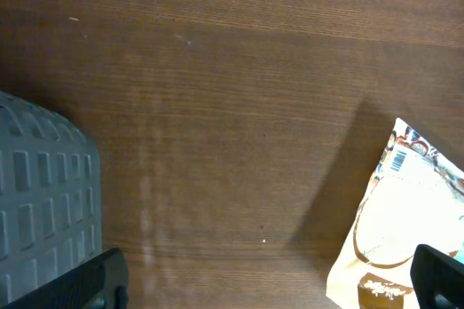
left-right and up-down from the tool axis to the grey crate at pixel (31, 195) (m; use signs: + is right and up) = (-0.166, -0.037)
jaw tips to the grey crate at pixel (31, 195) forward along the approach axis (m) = 0.096
